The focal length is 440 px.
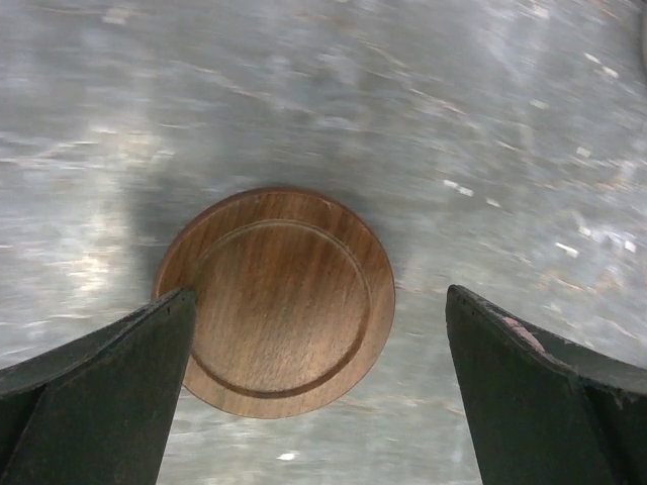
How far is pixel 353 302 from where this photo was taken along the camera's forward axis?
0.158m

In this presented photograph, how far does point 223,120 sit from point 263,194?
29mm

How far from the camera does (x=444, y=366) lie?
0.190 m

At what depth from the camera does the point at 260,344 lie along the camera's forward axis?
15.4cm

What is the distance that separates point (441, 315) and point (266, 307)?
7.7 centimetres

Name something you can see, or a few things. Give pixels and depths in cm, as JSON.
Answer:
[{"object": "plain coaster", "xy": [277, 304], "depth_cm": 15.2}]

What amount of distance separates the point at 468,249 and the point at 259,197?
3.55 inches

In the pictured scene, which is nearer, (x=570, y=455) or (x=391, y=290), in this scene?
(x=570, y=455)

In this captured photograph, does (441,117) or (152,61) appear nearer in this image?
(152,61)

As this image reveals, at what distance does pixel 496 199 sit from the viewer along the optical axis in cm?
17.8

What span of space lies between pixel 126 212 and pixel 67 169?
0.023 m

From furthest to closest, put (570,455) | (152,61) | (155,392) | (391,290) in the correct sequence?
(391,290)
(152,61)
(155,392)
(570,455)

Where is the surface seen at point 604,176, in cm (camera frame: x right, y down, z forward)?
(12.1, -2.9, 18.7)

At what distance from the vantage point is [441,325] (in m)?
0.185

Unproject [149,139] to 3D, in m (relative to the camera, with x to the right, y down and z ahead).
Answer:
(-0.058, -0.034, 0.145)

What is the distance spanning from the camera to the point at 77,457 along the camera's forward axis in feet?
0.257

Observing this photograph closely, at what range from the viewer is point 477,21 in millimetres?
160

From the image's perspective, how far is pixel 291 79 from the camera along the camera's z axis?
0.493 ft
